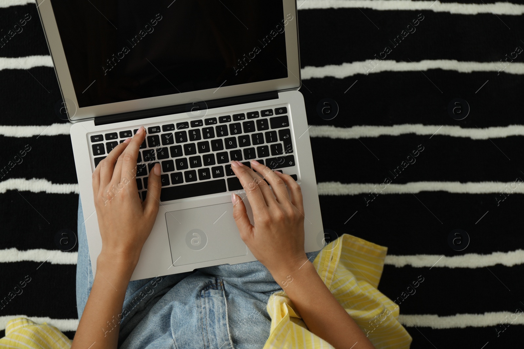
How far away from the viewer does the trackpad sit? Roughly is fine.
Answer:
0.56 metres.
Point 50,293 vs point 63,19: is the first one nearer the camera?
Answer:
No.
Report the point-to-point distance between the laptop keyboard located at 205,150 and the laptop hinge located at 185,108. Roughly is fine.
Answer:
0.06 metres.
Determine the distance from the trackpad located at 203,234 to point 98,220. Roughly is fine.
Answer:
0.14 metres.
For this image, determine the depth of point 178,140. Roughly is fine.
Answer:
0.56 metres.
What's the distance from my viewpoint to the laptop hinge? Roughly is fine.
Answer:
0.56 metres.
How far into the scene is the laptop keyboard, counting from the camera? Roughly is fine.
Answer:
0.56 metres.
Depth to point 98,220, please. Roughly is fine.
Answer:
0.56 metres.
